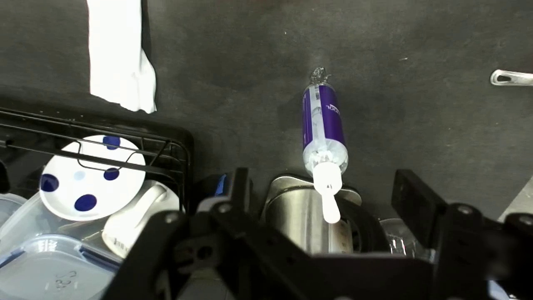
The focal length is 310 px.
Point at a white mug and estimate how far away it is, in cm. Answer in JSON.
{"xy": [156, 199], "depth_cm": 45.3}
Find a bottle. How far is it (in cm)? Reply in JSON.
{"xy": [325, 148], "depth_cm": 30.8}
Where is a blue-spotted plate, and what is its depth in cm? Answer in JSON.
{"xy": [88, 188], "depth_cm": 44.9}
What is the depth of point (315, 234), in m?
0.47
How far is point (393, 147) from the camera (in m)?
0.47
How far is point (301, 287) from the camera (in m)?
0.07
